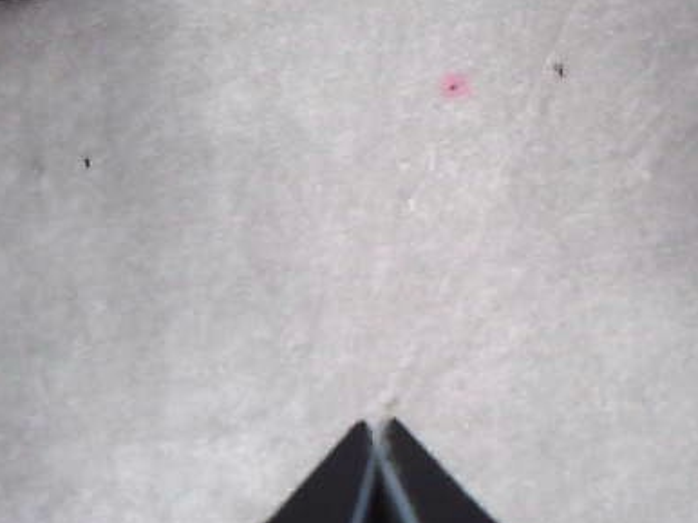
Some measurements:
Q1. Find the distance between the spot at pixel (24, 353) and the camera.
a: 16.7 centimetres b: 34.8 centimetres c: 72.3 centimetres
A1. b

Q2. From where this photo was taken, how far away is the spot at pixel (339, 174)?
a: 4.8 centimetres b: 16.4 centimetres c: 8.8 centimetres d: 30.5 centimetres
A2. d

Q3. From this vantage point, how far off is the spot at pixel (451, 57)?
a: 14.8 centimetres b: 29.4 centimetres
A3. b

Q4. What's the length of the vector from the spot at pixel (407, 424) to the spot at pixel (673, 493)?
a: 8.8 centimetres b: 12.7 centimetres
A4. a

Q5. Pick the farther one: the spot at pixel (85, 283) or the spot at pixel (407, 424).
a: the spot at pixel (85, 283) b: the spot at pixel (407, 424)
A5. a

Q6. how far away is the spot at pixel (24, 353) from the spot at pixel (85, 283)
a: 4.1 centimetres b: 1.9 centimetres
A6. a

Q7. Find the depth of the spot at pixel (631, 268).
a: 26.1 centimetres b: 18.4 centimetres c: 52.6 centimetres d: 37.0 centimetres
A7. a

Q8. How far off is the spot at pixel (673, 493) from whoever took this picture?
a: 6.4 centimetres b: 24.8 centimetres c: 12.6 centimetres d: 48.8 centimetres
A8. b

